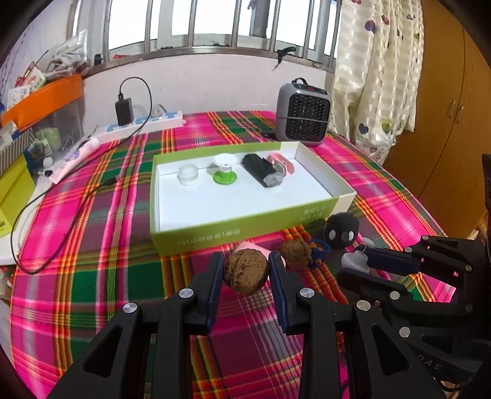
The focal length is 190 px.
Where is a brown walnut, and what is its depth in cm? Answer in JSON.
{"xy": [245, 271], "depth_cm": 10.3}
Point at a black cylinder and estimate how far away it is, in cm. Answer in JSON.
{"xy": [263, 171], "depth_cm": 25.5}
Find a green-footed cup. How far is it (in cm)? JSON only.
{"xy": [225, 170], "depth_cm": 24.6}
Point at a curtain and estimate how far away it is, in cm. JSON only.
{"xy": [377, 76], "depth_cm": 46.2}
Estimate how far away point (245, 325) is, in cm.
13.1
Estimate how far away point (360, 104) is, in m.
0.592
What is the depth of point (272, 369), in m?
0.104
